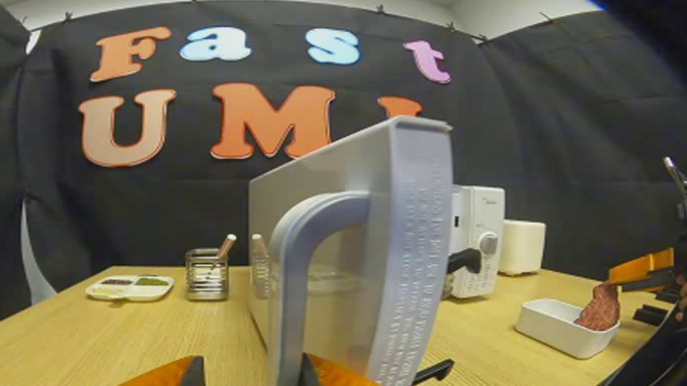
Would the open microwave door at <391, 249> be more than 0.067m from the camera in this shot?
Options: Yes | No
Yes
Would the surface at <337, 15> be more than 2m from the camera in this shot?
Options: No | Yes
No
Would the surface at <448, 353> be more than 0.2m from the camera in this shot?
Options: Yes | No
Yes
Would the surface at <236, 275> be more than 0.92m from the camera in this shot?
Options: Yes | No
No
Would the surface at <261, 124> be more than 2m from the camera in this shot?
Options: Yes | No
No
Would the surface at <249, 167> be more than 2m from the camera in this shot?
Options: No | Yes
No
